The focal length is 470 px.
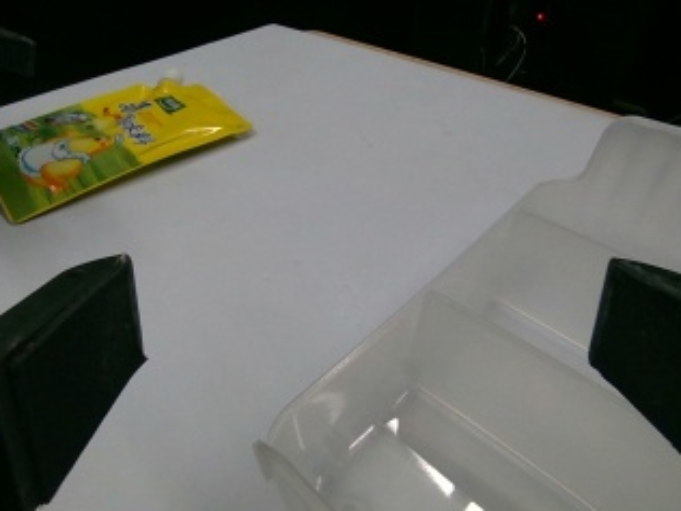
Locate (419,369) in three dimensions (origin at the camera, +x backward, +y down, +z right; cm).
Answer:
(-21.4, 5.2, 3.5)

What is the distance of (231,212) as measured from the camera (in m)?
0.327

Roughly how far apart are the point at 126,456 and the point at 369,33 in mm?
1304

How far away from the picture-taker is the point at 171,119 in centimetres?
40.1

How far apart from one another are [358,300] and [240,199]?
13.0cm

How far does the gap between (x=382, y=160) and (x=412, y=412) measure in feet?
0.720

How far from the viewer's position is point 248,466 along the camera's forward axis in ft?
0.636

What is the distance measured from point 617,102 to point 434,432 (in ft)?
5.534

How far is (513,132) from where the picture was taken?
0.408 metres

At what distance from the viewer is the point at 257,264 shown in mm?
286

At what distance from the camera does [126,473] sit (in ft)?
0.630

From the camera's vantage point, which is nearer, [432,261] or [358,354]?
[358,354]

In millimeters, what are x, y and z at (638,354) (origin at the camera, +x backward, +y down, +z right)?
(-85, 18, 53)

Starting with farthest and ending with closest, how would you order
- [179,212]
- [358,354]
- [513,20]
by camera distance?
[513,20] → [179,212] → [358,354]

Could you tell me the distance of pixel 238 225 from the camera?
12.41 inches

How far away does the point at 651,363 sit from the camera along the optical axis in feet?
0.272

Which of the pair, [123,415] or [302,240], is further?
[302,240]

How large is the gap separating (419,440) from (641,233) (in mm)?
154

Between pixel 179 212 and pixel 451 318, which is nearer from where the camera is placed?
pixel 451 318

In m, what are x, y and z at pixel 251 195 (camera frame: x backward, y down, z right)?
(-0.341, -0.044, -0.066)

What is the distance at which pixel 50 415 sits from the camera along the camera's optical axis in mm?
62

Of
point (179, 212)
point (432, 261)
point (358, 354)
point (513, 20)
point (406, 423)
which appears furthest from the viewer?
point (513, 20)

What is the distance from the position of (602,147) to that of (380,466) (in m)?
0.188
